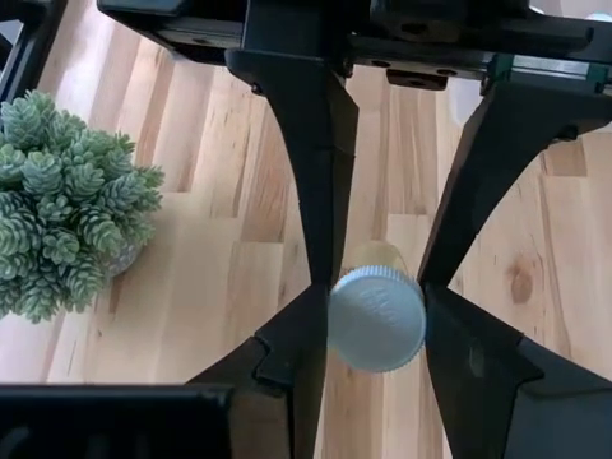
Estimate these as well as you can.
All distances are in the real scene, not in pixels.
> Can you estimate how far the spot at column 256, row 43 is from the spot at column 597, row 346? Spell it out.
thirty-three centimetres
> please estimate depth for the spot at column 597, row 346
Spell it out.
twenty-nine centimetres
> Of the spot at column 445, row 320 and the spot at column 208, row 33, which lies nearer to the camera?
the spot at column 445, row 320
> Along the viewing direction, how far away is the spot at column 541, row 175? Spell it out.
thirty-four centimetres
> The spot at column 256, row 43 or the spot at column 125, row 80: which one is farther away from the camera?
the spot at column 125, row 80
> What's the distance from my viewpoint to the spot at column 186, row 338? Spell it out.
thirty-four centimetres
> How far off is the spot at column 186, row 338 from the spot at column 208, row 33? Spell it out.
twenty-seven centimetres
